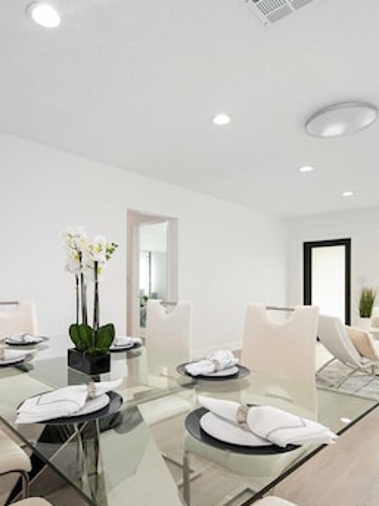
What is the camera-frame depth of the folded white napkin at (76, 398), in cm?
110.2
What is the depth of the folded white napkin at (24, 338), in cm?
237.3
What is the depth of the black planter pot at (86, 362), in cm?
173.2
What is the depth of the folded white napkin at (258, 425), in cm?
90.8
